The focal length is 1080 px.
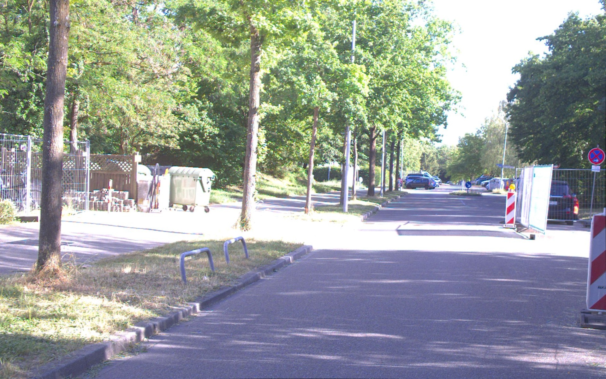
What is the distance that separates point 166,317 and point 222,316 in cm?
105

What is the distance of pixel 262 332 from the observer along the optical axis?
10.7 metres

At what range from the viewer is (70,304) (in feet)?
36.1

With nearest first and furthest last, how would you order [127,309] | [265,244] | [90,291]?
[127,309], [90,291], [265,244]

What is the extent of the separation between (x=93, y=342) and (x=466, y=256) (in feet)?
43.9

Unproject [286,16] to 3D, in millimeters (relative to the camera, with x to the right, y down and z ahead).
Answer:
(-336, -3862, 24877)

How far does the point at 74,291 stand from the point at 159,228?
13.4 m

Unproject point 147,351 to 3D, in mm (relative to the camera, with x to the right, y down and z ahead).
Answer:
(-1331, 1431, 9385)

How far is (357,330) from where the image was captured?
10.9m

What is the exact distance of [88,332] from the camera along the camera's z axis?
31.5 feet

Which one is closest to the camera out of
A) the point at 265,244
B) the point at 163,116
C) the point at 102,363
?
the point at 102,363

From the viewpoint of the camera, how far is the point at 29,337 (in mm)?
9099

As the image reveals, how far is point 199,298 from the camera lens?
1250 cm

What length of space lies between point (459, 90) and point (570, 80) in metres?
16.6

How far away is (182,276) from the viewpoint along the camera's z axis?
47.3 feet

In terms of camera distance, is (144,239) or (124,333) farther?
(144,239)

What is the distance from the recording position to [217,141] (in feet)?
190

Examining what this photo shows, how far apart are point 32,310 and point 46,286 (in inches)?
66.1

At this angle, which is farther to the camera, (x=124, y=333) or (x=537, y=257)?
(x=537, y=257)

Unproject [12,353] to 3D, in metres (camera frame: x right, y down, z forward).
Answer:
(-2.23, 1.29, 8.36)

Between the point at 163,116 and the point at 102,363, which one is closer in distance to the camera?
the point at 102,363

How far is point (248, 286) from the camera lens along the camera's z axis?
48.8ft

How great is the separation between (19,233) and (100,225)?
13.4ft
